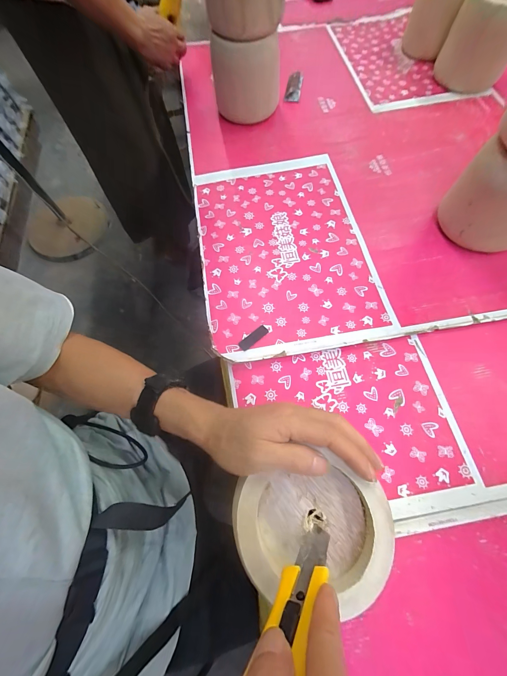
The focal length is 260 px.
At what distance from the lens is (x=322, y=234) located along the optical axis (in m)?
0.463

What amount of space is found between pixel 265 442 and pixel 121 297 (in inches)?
49.67

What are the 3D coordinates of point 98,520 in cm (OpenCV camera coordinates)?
(-15.2, 17.9, 25.5)

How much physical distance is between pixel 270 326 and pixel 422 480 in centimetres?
27.5

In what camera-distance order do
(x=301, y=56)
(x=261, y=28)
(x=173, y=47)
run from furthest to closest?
(x=301, y=56), (x=173, y=47), (x=261, y=28)

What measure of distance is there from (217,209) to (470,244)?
0.437 metres

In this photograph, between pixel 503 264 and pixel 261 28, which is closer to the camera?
pixel 503 264

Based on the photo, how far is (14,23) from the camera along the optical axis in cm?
51.7

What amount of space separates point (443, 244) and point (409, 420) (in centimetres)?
31.4

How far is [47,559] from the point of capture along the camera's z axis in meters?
0.202

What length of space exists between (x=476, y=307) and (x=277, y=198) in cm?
38.3

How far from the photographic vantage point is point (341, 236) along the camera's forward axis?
458mm

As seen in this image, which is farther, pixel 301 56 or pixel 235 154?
pixel 301 56

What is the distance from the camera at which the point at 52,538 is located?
209 mm

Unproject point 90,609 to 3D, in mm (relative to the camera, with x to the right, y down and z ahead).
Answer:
(-149, 250, 238)

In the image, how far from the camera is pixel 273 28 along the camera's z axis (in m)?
0.471

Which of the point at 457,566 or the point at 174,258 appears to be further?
the point at 174,258

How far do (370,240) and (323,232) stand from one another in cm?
8.2

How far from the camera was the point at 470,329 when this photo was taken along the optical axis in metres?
0.379

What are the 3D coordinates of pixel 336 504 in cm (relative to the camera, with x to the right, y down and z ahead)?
(7.0, 14.0, 21.8)

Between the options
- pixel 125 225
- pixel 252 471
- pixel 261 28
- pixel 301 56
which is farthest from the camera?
pixel 125 225

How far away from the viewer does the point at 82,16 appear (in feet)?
1.545

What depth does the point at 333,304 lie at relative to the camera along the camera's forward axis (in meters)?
0.407
